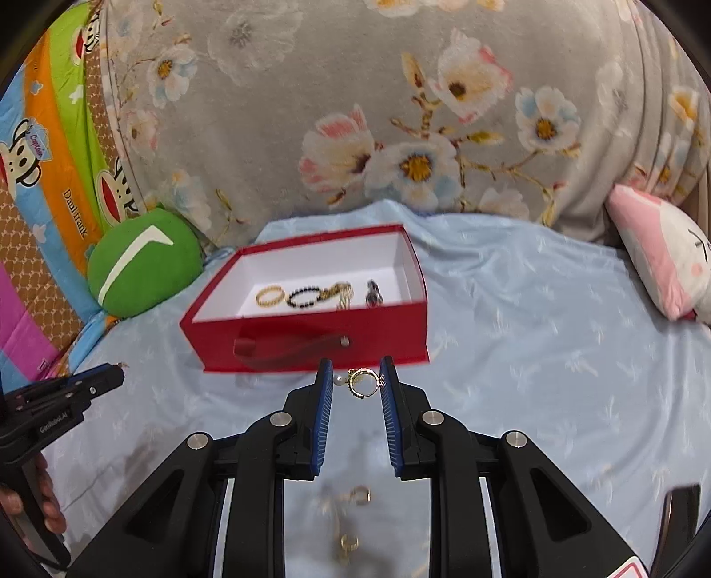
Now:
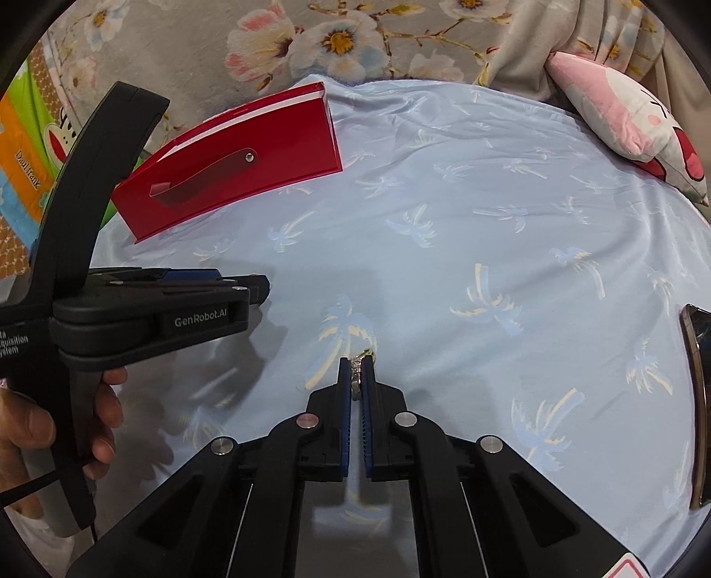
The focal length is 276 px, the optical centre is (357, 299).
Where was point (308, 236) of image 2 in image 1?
hidden
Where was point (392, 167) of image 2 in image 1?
[475, 369]
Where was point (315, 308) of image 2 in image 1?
[417, 524]
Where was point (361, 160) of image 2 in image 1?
[445, 348]
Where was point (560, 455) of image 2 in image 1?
out of view
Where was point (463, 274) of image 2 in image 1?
hidden
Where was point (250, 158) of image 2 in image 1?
[345, 342]
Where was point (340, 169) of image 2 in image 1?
[427, 359]
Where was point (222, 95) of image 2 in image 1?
[292, 200]
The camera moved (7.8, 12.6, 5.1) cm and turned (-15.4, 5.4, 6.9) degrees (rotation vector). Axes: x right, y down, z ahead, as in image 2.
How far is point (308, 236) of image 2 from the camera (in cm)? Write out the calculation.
Match in image 1: hidden, so can't triangulate
Estimated depth ≈ 21.9 cm
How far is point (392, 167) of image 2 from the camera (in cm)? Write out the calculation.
Match in image 1: (475, 369)
Lens distortion: too large to triangulate
Estimated depth ≈ 27.3 cm
